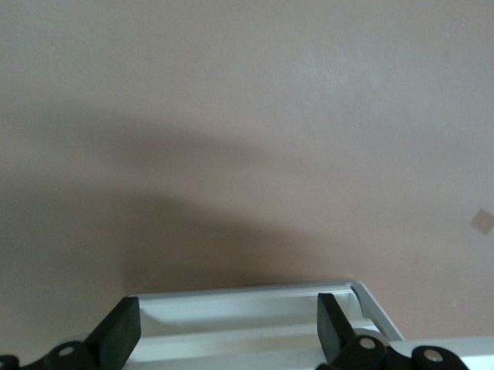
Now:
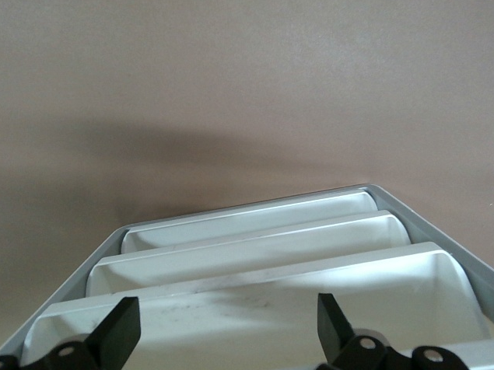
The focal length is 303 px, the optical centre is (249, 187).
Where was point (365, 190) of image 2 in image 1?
[351, 287]
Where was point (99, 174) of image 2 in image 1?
[113, 251]
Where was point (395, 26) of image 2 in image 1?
[387, 156]
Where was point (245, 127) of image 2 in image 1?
[252, 223]
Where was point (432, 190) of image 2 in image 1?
[406, 286]
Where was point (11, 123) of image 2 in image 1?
[37, 199]
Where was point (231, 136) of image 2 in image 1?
[239, 229]
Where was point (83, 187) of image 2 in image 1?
[96, 261]
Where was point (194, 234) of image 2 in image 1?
[196, 314]
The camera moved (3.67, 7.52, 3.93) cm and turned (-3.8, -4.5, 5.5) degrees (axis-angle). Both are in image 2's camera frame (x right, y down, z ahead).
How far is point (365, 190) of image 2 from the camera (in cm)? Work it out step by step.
Match in image 1: (351, 287)
Lens distortion: small
With the camera's turn undone = (351, 287) rotated by (3.8, 4.5, -5.5) degrees = (384, 256)
Shift in y = 256 - 190 = 66 px
Pixels from centre = 256 - 187 = 69 px
Depth = (focal length * move down - pixels from centre * move ahead) / shift = (303 * 7.52 - 69 * 3.93) / 66 = (2278.56 - 271.17) / 66 = 2007.39 / 66 = 30.4 cm
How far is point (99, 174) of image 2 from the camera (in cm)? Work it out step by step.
Match in image 1: (113, 251)
Lens distortion: small
With the camera's turn undone = (113, 251) rotated by (3.8, 4.5, -5.5) degrees = (148, 240)
Shift in y = 240 - 174 = 66 px
Pixels from centre = 240 - 187 = 53 px
Depth = (focal length * move down - pixels from centre * move ahead) / shift = (303 * 7.52 - 53 * 3.93) / 66 = (2278.56 - 208.29) / 66 = 2070.27 / 66 = 31.4 cm
